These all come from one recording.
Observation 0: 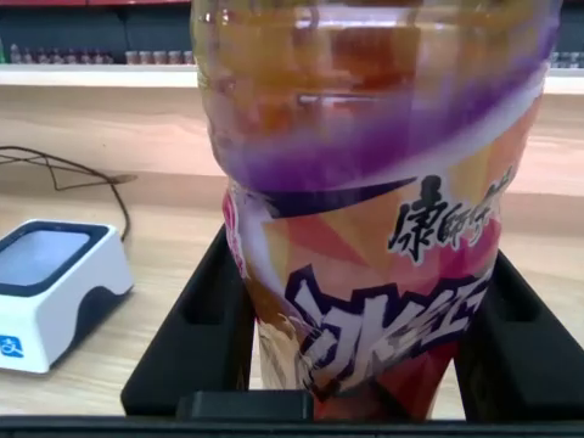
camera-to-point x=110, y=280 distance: 0.36 m
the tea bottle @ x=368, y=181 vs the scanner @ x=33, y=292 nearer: The tea bottle
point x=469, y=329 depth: 0.09 m
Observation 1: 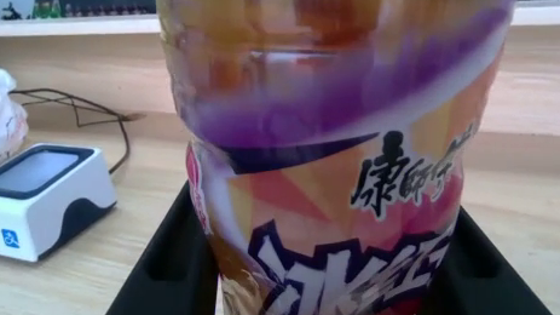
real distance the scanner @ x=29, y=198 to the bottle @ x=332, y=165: 0.36 m
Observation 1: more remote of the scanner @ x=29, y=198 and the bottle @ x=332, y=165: The scanner
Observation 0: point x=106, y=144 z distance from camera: 0.72 m
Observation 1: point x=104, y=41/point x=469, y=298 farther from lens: Point x=104, y=41
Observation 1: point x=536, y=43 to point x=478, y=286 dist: 0.56 m
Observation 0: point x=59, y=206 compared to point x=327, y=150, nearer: Point x=327, y=150
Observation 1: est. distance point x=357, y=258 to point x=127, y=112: 0.81 m
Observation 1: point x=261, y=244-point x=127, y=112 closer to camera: Point x=261, y=244
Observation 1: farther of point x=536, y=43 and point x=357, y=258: Point x=536, y=43
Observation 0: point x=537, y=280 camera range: 0.39 m
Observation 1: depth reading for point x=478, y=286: 0.08 m
